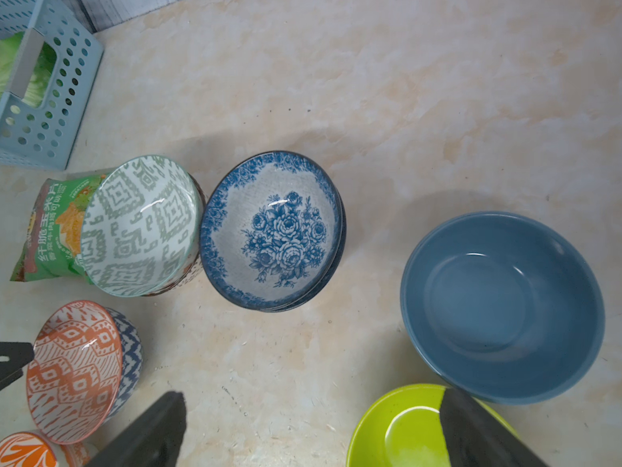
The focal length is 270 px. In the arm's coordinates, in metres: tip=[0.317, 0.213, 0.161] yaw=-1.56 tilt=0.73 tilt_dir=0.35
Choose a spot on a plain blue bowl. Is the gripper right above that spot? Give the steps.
Plain blue bowl: pixel (501, 307)
Going straight down, the gripper lands at: (359, 337)
Offset right in the picture ≈ 0.108 m
Offset up in the picture ≈ 0.025 m
Picture right, in the arm's axes = (cos(yaw), sin(yaw)) = (cos(-1.56), sin(-1.56)) = (0.011, -1.000)
Picture up, in the arm's axes = (-sin(yaw), cos(yaw)) = (1.000, 0.011)
Move = offset right · picture right + offset up · picture up = 0.108 · (0.011, -1.000) + 0.025 · (1.000, 0.011) = (0.026, -0.108) m
New position = tip + move = (0.317, 0.213) + (0.026, -0.108) = (0.343, 0.105) m
Length of the move = √(0.026² + (-0.108)²) = 0.111 m
Lined up (within 0.02 m)? 0.111 ≥ 0.02, so no
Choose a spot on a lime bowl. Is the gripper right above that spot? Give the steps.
Lime bowl: pixel (397, 427)
Going straight down, the gripper lands at: (359, 337)
Offset right in the picture ≈ 0.027 m
Offset up in the picture ≈ -0.058 m
Picture right, in the arm's axes = (cos(yaw), sin(yaw)) = (cos(-1.56), sin(-1.56)) = (0.011, -1.000)
Picture up, in the arm's axes = (-sin(yaw), cos(yaw)) = (1.000, 0.011)
Move = offset right · picture right + offset up · picture up = 0.027 · (0.011, -1.000) + (-0.058) · (1.000, 0.011) = (-0.058, -0.028) m
New position = tip + move = (0.317, 0.213) + (-0.058, -0.028) = (0.259, 0.185) m
Length of the move = √((-0.058)² + (-0.028)²) = 0.064 m
Lined up (within 0.02 m)? 0.064 ≥ 0.02, so no
